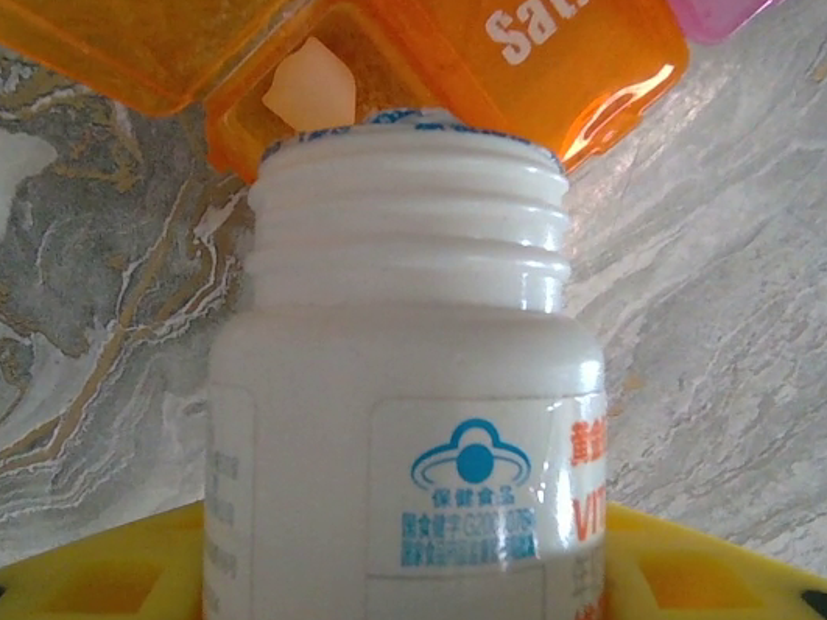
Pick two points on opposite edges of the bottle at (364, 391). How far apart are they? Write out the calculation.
Actual size: about 4.0 cm
Edge pixels: (209, 391), (603, 391)
Size in the image = 603 - 209 = 394 px
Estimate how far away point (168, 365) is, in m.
0.114
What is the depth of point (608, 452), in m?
0.137
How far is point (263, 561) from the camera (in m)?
0.054
